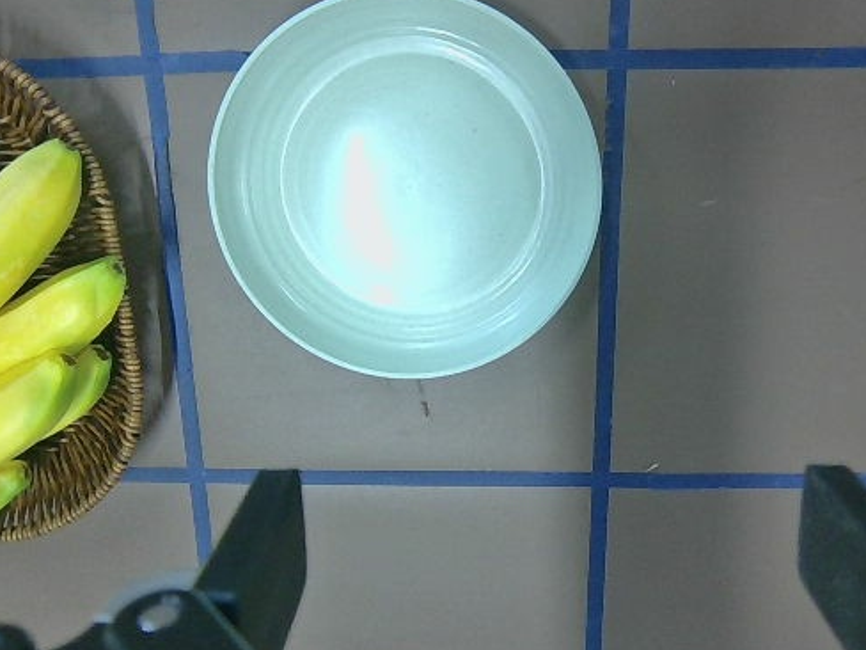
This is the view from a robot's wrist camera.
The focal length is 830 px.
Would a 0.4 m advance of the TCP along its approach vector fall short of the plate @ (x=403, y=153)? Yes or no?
No
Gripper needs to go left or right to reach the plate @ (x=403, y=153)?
My answer: left.
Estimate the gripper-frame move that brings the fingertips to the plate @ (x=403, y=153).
Shift 0.064 m left, 0.048 m up and 0.286 m forward.
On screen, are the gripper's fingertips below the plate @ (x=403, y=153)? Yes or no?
Yes.
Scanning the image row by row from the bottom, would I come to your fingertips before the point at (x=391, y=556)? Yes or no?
No.
